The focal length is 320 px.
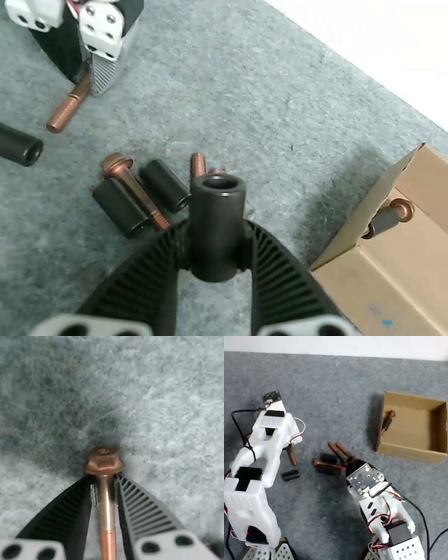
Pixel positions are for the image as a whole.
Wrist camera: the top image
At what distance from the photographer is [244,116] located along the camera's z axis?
27.6 cm

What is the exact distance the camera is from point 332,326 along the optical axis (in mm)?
71

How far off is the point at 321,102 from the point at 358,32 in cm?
12.8

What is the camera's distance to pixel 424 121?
38.5cm

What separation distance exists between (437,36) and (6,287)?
0.444m

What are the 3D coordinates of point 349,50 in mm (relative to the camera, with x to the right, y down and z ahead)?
(161, -151, 403)

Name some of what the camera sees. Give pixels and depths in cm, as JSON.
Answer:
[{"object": "black sleeve", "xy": [218, 203], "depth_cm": 10.8}]

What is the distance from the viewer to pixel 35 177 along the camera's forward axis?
0.185 m

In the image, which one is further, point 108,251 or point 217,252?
point 108,251

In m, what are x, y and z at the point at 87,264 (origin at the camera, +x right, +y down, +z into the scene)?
(-0.071, 0.050, 0.167)

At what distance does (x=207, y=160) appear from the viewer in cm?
23.4

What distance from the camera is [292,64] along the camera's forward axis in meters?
0.355

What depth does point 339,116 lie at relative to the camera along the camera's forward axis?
0.327 m

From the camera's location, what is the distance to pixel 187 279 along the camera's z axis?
7.02 inches

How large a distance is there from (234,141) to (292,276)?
172 mm

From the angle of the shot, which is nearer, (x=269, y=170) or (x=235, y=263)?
(x=235, y=263)

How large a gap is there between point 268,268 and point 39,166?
0.156m

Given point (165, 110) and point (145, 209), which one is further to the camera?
point (165, 110)
